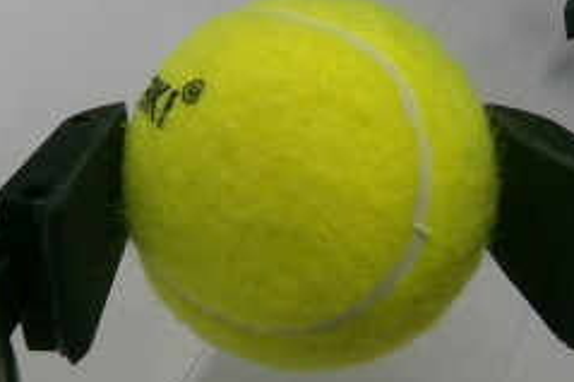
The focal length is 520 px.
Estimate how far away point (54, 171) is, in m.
0.08
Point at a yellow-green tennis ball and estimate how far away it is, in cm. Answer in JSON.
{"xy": [308, 162], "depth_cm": 6.2}
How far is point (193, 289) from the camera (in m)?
0.07
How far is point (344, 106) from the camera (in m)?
0.06
